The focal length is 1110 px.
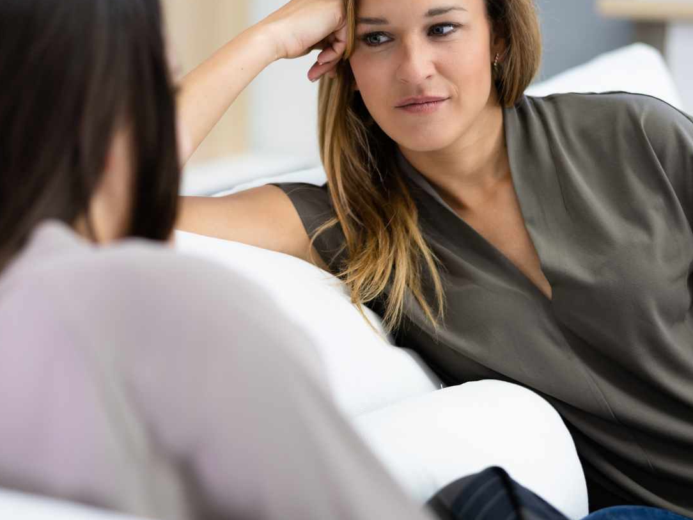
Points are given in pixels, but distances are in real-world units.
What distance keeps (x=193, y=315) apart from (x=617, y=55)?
67.4 inches

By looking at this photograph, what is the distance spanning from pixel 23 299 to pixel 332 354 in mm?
620

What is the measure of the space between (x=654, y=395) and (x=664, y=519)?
8.5 inches

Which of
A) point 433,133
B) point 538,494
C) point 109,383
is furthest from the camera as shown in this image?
point 433,133

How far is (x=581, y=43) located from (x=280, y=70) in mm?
960

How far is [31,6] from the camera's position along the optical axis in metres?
0.66

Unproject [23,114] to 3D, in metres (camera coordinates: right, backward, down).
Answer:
(-0.19, -0.65, -0.08)

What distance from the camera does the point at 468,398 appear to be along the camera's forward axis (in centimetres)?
112

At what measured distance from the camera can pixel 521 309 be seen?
1.30 metres

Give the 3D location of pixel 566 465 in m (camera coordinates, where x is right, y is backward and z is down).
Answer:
(0.22, -1.14, 0.21)

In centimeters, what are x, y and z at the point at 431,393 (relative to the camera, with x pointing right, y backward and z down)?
(9, -113, 14)

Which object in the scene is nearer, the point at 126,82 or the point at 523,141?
the point at 126,82

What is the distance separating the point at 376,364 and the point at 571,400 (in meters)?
0.24

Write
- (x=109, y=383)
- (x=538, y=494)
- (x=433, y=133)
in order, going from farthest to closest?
1. (x=433, y=133)
2. (x=538, y=494)
3. (x=109, y=383)

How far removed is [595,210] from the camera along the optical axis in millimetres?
1306

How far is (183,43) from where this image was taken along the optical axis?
3138mm

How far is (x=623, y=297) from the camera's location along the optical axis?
127cm

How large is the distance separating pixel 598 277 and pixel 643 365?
0.11 metres

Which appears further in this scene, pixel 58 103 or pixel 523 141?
pixel 523 141

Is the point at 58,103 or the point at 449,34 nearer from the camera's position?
the point at 58,103

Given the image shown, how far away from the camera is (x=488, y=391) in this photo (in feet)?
3.80

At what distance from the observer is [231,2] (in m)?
3.37

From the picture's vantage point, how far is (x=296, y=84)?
358 cm
